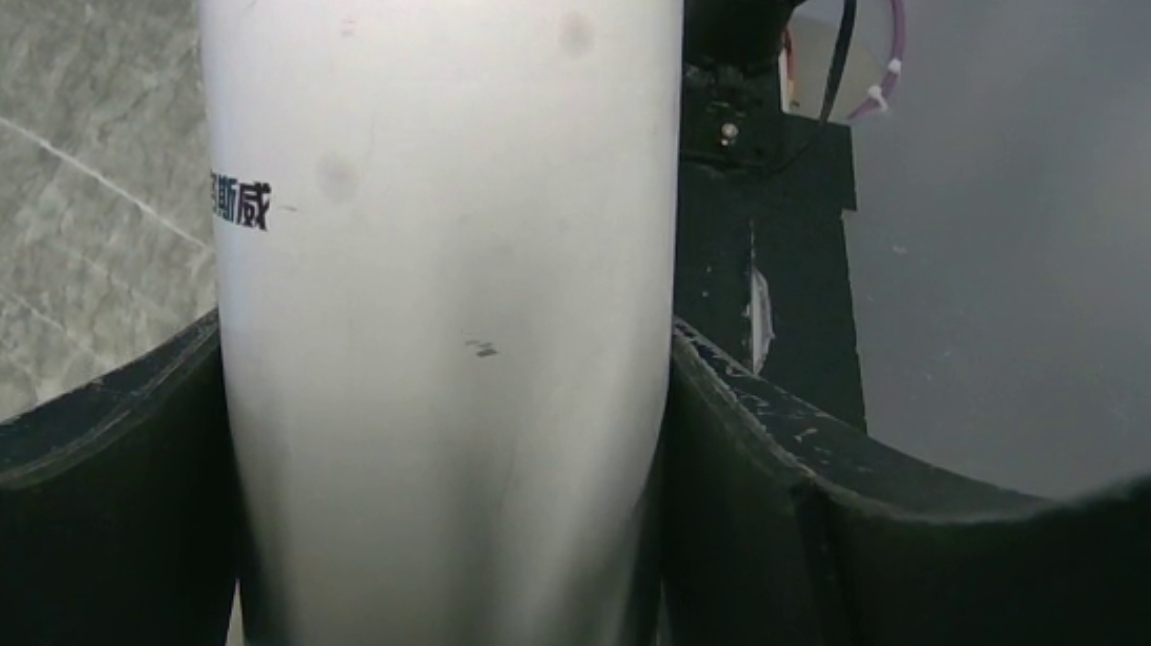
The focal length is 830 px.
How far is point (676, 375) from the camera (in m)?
0.12
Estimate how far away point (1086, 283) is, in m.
0.45
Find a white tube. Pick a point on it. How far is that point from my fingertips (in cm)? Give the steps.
Where the fingertips would meet: pixel (461, 320), depth: about 14.9 cm
White tube: pixel (457, 133), depth: about 8.4 cm
Ahead = object depth - fingertip depth = 8.4 - 14.9 = -6.5 cm
Right of the fingertips: about 0.2 cm
Down from the fingertips: about -2.7 cm
Distance = sqrt(ahead^2 + right^2 + down^2) = sqrt((-6.5)^2 + 0.2^2 + (-2.7)^2) = 7.0 cm
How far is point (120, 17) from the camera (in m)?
0.52
